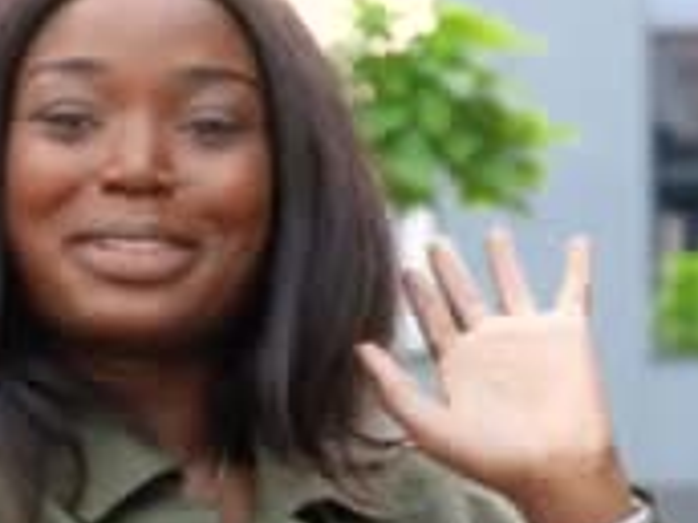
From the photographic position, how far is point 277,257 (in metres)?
2.06

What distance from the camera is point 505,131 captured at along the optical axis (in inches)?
547

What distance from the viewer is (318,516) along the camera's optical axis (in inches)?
81.2

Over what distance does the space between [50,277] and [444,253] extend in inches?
10.0

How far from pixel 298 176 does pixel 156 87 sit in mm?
118

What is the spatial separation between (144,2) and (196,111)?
0.08m

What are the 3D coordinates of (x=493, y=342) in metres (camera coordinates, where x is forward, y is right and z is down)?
(1.97, 0.09, 0.05)

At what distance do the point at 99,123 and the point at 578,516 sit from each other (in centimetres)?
38

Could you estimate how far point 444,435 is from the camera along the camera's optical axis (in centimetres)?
194

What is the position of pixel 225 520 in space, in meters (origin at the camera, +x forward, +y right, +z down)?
(2.08, -0.08, 0.17)

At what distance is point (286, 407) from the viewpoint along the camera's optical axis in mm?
2069

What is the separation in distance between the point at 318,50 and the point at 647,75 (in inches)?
1536

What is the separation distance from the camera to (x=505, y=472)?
1.94 meters

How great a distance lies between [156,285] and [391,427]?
241mm

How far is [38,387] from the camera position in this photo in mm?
2042

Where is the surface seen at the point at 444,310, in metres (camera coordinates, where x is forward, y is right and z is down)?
(2.03, 0.06, 0.03)

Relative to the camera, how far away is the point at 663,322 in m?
39.8

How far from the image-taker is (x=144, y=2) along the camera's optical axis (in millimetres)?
1982
